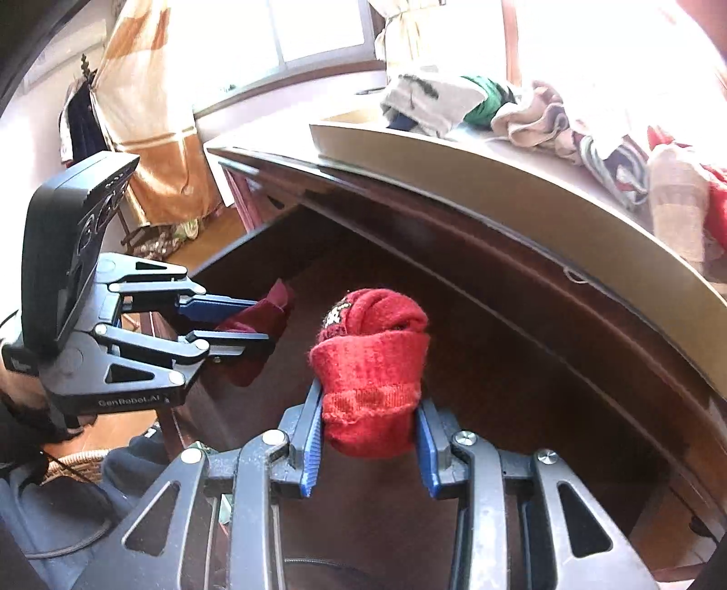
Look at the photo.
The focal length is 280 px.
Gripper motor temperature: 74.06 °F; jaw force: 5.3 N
### What is the distance between the camera and the beige tray located at (500, 182)? A rough figure will do.
11 cm

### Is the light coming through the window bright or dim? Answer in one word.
Bright

### Please determine how far apart the beige tray located at (500, 182) and pixel (426, 441) are. A rough figure will do.
11 cm

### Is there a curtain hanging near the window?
Yes, a curtain hangs beside the window.

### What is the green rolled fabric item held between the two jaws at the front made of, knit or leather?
It's red, not green, and looks knit.

### Depth estimate for pixel (418, 165), please. A rough figure will do.
14 cm

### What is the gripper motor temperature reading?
The gripper motor temperature reads 74.06 °F.

